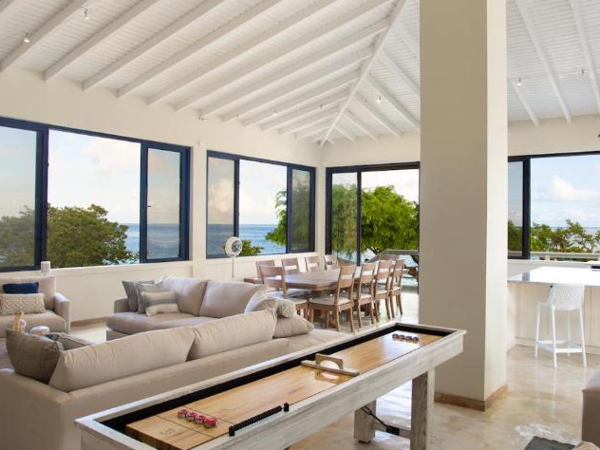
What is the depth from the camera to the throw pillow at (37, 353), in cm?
282.4
